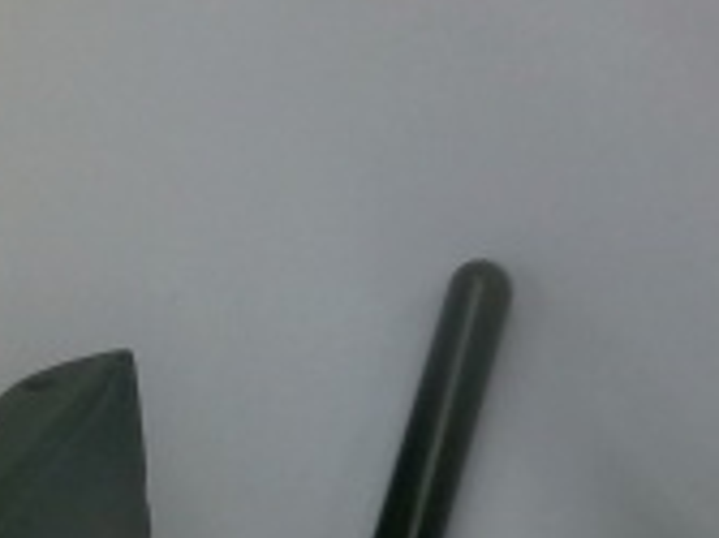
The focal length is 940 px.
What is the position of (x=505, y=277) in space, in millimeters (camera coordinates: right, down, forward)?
(27, 2, 169)

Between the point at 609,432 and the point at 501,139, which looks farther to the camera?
the point at 501,139

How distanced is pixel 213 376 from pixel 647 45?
0.354 ft

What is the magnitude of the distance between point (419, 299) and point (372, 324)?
0.010 meters

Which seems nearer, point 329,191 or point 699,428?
point 699,428

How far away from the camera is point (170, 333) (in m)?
0.185

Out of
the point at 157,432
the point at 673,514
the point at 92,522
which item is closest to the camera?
the point at 92,522

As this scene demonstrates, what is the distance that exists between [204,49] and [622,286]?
0.102 metres

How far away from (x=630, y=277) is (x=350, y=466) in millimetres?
62

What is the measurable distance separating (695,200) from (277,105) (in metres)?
0.086

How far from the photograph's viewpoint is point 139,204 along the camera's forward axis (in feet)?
0.644

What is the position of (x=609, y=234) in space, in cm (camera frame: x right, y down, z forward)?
(4.7, -0.6, 17.5)

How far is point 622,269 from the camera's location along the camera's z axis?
17.2cm

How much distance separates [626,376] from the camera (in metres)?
0.165

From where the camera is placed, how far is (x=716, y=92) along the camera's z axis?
0.593 feet

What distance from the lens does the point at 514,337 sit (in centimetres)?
17.1

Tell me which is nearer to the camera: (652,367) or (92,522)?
(92,522)

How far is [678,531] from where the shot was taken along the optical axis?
0.504 ft

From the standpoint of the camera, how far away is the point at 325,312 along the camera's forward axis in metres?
0.180

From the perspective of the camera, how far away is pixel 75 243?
0.196 meters

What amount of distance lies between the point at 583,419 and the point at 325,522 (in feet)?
0.164

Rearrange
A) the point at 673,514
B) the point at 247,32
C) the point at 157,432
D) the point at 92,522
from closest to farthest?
the point at 92,522 → the point at 673,514 → the point at 157,432 → the point at 247,32

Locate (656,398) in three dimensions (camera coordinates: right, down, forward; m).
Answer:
(0.053, 0.023, 0.162)
